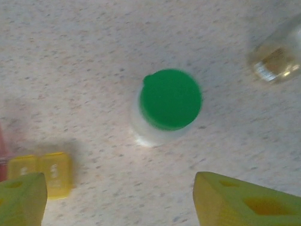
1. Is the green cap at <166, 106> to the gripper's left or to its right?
right
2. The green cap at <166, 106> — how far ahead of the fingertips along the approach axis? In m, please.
0.065
